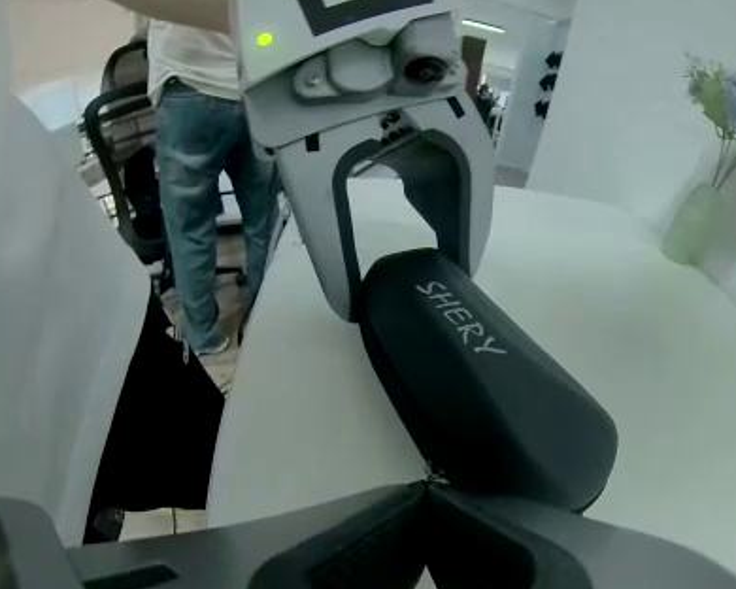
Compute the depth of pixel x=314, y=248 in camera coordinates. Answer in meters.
about 0.140 meters
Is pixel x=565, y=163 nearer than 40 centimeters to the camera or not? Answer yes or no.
no
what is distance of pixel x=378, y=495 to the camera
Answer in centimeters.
about 8.6 centimeters
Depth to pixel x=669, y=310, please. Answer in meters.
about 0.199 meters
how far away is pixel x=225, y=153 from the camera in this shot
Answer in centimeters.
about 85.4 centimeters
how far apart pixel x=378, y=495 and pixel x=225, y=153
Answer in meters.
about 1.025 meters
